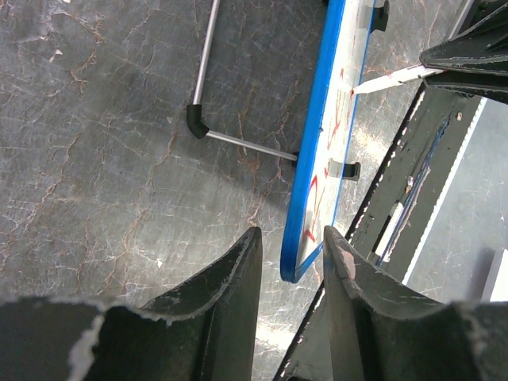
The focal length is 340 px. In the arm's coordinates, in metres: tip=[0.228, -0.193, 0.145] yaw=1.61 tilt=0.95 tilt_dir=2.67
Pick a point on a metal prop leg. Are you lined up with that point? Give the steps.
Metal prop leg: pixel (198, 127)
Spot straight below the gripper: (291, 234)
Offset right in the image ~ 0.005 m (measured parallel to the ground, though from here the point appears left of the landing spot)
Offset up in the image ~ 0.057 m
Image right, in the arm's axes = (cos(yaw), sin(yaw)) = (cos(1.61), sin(1.61)) = (-0.039, 0.999)
Image up, in the arm's axes = (-sin(yaw), cos(yaw)) = (-0.999, -0.039)
Move = offset right * image right + offset up * image up = 0.005 * (-0.039, 0.999) + 0.057 * (-0.999, -0.039) = (-0.057, 0.003) m
Goal = tip + move = (0.228, -0.193) + (-0.057, 0.003) = (0.171, -0.190) m
Length of the move = sqrt((-0.057)**2 + 0.003**2) = 0.057 m
Lined up (within 0.02 m)? 0.057 >= 0.02, so no
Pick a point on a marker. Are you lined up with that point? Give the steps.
Marker: pixel (417, 71)
Spot straight below the gripper: (291, 234)
Offset right in the image ~ 0.118 m
Offset up in the image ~ 0.090 m
Image right, in the arm's axes = (cos(yaw), sin(yaw)) = (cos(1.61), sin(1.61)) = (-0.039, 0.999)
Image up, in the arm's axes = (-sin(yaw), cos(yaw)) = (-0.999, -0.039)
Move = offset right * image right + offset up * image up = 0.118 * (-0.039, 0.999) + 0.090 * (-0.999, -0.039) = (-0.095, 0.114) m
Goal = tip + move = (0.228, -0.193) + (-0.095, 0.114) = (0.133, -0.079) m
Length of the move = sqrt((-0.095)**2 + 0.114**2) = 0.148 m
Lined up (within 0.02 m)? 0.148 >= 0.02, so no
